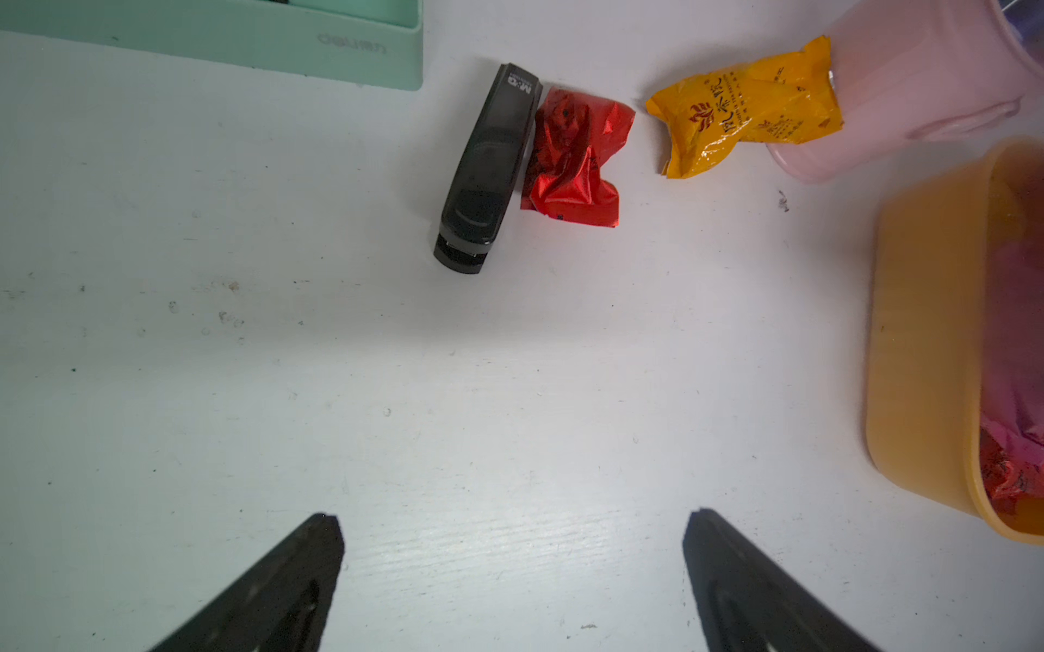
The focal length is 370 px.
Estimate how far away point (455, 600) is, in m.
0.204
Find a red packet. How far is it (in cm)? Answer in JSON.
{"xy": [575, 157], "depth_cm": 19.6}
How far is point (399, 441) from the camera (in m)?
0.201
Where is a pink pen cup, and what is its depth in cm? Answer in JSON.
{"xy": [927, 85], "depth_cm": 19.4}
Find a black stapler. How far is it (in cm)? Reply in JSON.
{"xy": [489, 168], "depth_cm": 18.0}
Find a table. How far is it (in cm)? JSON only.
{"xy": [509, 367], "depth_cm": 21.8}
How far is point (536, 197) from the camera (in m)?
0.196
